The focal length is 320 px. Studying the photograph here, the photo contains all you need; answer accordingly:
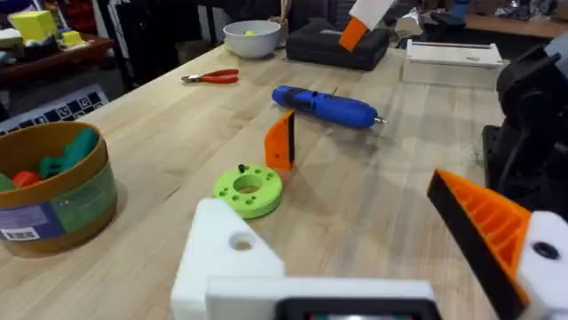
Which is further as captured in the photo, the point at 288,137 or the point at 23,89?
the point at 23,89

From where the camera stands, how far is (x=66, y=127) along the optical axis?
0.404m

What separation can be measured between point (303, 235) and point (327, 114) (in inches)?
10.25

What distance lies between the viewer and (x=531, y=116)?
1.137 ft

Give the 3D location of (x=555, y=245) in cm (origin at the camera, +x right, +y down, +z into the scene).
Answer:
(12.0, 3.6, 14.1)

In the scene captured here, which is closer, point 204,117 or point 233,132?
point 233,132

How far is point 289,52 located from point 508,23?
140.0 centimetres

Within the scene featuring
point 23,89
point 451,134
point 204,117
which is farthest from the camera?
point 23,89

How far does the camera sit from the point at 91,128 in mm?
372

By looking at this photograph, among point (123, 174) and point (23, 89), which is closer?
point (123, 174)

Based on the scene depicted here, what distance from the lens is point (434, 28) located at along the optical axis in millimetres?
1549

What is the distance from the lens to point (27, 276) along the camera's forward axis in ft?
1.111

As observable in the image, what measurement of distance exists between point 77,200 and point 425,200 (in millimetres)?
404

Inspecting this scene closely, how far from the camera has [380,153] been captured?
1.631ft

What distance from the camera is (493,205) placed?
16.8 cm

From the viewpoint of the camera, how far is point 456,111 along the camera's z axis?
597mm

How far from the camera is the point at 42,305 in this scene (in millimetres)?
312

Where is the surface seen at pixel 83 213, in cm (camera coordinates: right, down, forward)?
(-21.5, 5.5, 35.2)

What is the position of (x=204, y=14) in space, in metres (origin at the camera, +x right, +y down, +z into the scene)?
(-0.635, -1.227, 2.677)

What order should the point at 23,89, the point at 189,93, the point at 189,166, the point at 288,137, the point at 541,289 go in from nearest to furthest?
the point at 541,289
the point at 288,137
the point at 189,166
the point at 189,93
the point at 23,89

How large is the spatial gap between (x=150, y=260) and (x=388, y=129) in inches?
16.44

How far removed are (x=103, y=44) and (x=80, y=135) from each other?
1305 millimetres
